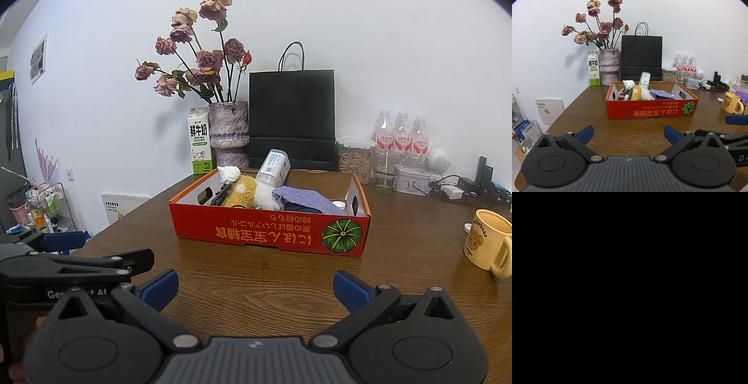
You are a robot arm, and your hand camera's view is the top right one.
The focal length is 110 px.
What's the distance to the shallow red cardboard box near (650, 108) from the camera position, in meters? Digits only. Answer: 0.349
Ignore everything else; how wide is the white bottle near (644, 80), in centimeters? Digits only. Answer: 4.2
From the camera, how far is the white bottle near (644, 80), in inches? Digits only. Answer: 18.5
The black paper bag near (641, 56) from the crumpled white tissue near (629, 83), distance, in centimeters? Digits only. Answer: 30.7
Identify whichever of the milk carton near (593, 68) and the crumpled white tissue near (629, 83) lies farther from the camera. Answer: milk carton
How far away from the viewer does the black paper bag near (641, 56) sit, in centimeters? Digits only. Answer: 64.1
